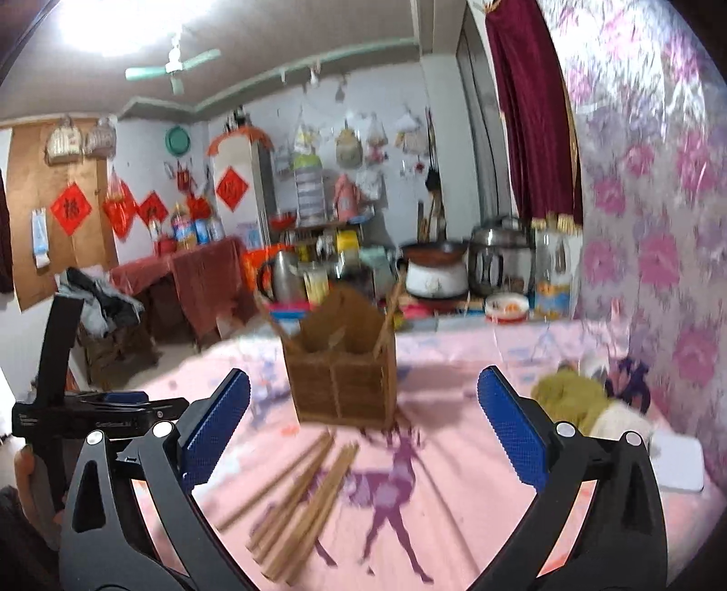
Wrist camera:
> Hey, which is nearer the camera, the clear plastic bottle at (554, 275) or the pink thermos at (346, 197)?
The closer one is the clear plastic bottle.
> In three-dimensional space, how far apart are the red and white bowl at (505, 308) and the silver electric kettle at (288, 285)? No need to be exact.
Around 84 cm, point to point.
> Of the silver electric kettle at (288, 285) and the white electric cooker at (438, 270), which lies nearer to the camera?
I'd say the white electric cooker.
